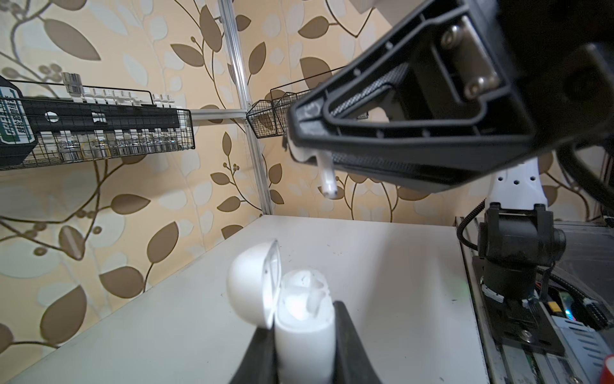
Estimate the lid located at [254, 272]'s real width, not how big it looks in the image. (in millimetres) Best guess: 20 mm.
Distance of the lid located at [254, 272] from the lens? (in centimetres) The lid located at [254, 272] sits about 7.6 cm away.
